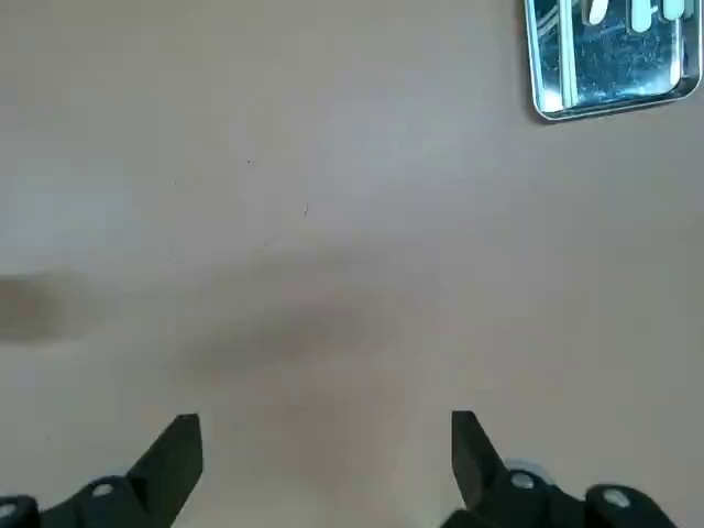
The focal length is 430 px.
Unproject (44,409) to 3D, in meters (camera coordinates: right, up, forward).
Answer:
(-0.458, -0.214, 0.627)

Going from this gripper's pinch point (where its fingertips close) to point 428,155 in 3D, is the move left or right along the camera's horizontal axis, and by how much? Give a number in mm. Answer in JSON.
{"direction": "right", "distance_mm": 106}

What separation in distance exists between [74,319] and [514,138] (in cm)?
65.6

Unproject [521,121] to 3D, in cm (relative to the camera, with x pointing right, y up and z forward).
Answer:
(21.7, 18.6, 54.6)

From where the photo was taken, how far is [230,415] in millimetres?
621

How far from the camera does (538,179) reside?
21.94 inches

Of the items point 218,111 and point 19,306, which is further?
point 19,306

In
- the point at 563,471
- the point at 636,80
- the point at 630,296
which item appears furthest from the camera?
the point at 563,471

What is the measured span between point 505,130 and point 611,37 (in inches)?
6.48

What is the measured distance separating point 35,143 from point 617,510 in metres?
0.710

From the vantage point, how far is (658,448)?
2.013ft

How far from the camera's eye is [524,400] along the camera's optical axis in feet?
1.990

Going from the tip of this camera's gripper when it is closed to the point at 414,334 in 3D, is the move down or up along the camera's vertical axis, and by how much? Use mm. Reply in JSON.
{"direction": "down", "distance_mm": 42}

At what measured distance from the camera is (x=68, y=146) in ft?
1.853

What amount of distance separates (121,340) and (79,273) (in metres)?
0.110

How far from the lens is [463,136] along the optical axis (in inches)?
21.70

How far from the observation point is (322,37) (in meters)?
0.536

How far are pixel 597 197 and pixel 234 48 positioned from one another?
510 millimetres

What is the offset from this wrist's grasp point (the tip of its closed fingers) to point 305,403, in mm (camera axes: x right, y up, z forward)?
(-61, -144, 459)

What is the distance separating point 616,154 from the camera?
55.0 centimetres

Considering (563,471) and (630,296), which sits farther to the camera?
(563,471)

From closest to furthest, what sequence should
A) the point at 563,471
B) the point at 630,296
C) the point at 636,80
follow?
the point at 636,80 → the point at 630,296 → the point at 563,471

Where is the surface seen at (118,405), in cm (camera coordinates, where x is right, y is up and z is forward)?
(-34.6, -20.5, 62.2)

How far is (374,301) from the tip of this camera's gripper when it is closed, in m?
0.435

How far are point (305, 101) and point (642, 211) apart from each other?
0.468 m

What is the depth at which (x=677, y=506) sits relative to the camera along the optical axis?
62.8 centimetres
